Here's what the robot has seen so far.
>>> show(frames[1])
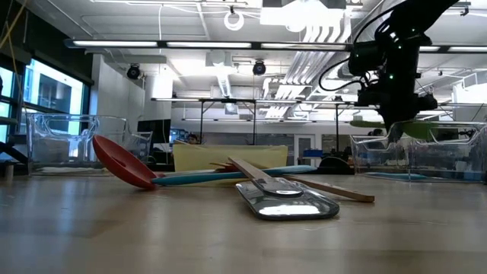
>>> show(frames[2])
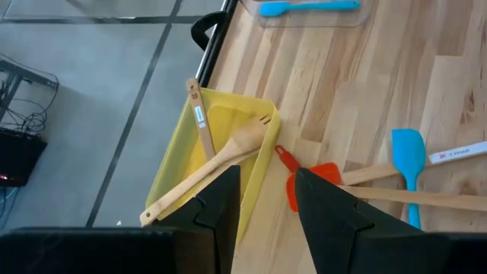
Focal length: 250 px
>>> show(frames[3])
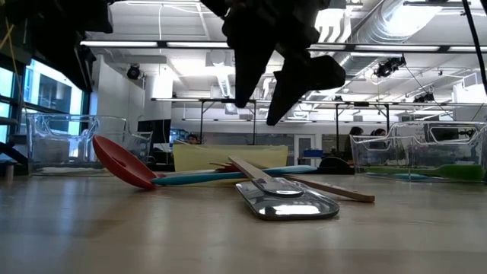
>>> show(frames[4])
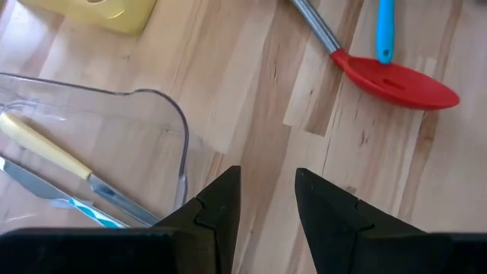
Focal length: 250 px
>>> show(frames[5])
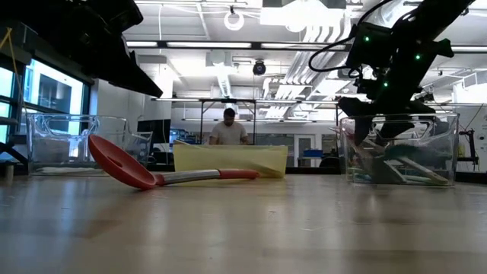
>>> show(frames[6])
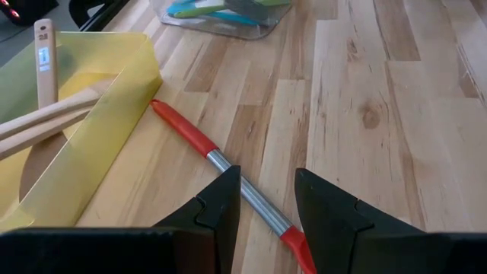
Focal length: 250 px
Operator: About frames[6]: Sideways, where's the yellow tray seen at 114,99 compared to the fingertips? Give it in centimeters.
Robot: 15.4 left
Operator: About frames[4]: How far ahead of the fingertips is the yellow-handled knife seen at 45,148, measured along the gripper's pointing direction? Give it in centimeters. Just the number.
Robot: 12.7
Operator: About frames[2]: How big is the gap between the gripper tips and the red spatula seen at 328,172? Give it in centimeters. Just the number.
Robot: 28.6
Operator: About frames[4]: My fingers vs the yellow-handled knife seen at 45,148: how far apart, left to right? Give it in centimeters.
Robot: 20.8 left
